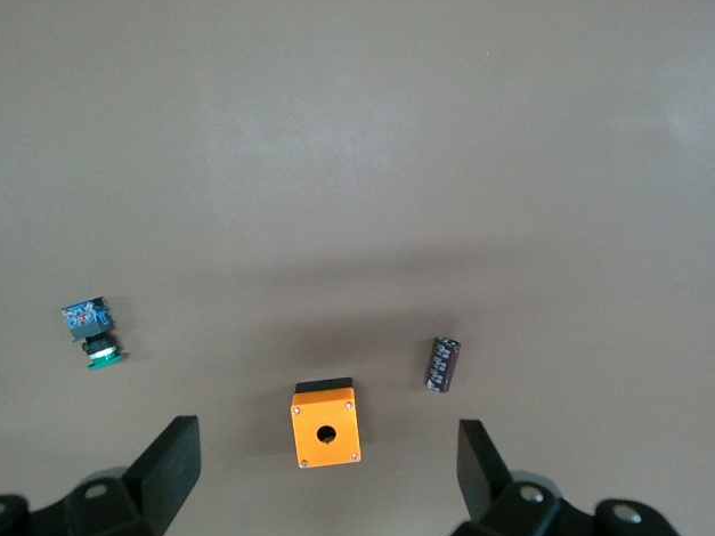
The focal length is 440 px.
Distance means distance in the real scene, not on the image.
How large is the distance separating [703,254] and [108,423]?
0.777 m

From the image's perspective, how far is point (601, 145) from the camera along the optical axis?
521 mm

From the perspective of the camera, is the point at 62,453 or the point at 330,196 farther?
the point at 62,453

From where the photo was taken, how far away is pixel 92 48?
475 millimetres

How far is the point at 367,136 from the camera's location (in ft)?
1.658

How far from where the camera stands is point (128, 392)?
541mm

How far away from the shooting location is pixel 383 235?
0.525 metres

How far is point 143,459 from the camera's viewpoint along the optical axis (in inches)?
4.82

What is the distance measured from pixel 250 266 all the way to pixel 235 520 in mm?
342

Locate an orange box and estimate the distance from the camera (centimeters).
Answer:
(325, 428), 51.2 centimeters

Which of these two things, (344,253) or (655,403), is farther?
(655,403)

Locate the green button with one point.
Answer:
(96, 334)

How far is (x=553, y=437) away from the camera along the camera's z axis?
58.2 cm

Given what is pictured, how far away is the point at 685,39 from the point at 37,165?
0.755 meters

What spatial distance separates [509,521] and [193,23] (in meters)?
0.541

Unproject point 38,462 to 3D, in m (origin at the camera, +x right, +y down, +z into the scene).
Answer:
(-0.398, 0.243, 0.549)

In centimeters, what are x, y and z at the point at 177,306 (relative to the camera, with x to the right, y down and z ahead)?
(-21.4, 4.5, 52.6)

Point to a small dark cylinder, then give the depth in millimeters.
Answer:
(445, 363), 532 millimeters

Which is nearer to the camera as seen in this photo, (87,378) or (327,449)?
(327,449)

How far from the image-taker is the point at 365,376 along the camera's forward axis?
1.817 feet
